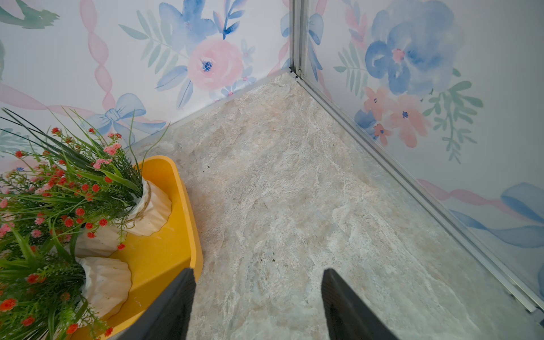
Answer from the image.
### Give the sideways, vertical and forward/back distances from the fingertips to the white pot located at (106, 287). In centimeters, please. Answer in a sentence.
For the jaws to reach the white pot located at (106, 287), they need to travel 24.8 centimetres to the left, 20.6 centimetres down and 13.0 centimetres forward.

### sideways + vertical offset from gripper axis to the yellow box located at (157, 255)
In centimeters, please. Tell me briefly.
You'd move 20.4 centimetres to the left and 22.1 centimetres down.

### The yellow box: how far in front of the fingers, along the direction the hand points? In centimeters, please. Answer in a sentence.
The gripper's remaining advance to be level with the yellow box is 20.2 centimetres.

